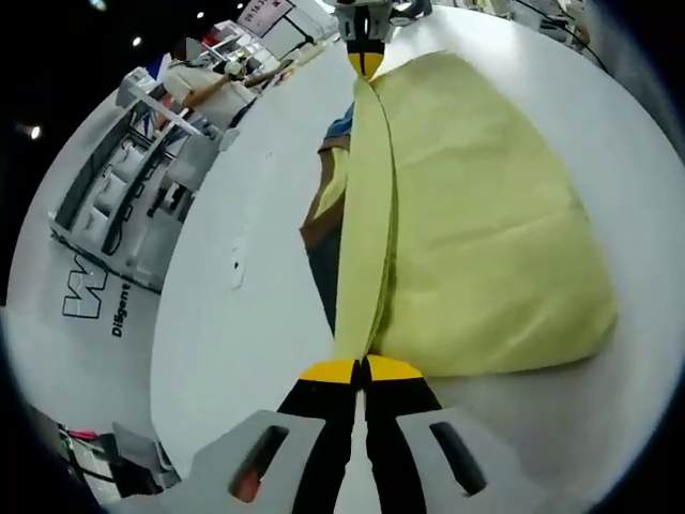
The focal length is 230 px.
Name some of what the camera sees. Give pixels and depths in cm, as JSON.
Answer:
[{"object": "pale yellow garment", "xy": [483, 226], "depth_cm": 11.9}, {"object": "template", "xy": [321, 252], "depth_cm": 18.8}, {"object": "white table", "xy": [236, 321], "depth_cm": 23.4}]

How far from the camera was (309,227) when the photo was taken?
0.207m

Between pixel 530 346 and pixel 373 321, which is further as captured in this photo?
pixel 373 321

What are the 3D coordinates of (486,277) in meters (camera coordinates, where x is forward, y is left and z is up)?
(0.104, -0.073, -0.011)

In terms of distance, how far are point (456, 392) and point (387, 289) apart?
0.247ft

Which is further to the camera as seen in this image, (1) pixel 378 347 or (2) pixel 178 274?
(2) pixel 178 274

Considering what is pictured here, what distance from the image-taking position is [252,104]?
106.5 cm

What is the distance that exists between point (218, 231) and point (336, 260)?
31.5cm

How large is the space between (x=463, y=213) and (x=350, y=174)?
110mm

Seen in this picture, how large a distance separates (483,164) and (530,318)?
10.8 centimetres

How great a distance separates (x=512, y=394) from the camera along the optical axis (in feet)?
0.257

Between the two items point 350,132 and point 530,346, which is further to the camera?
point 350,132

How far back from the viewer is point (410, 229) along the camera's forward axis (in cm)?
14.8

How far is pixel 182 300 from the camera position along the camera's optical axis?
39.1cm

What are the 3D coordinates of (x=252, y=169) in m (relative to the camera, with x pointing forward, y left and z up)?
(0.407, 0.194, 0.176)

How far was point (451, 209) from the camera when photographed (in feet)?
0.446

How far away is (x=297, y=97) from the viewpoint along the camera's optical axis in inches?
19.26

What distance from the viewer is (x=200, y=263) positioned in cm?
38.3
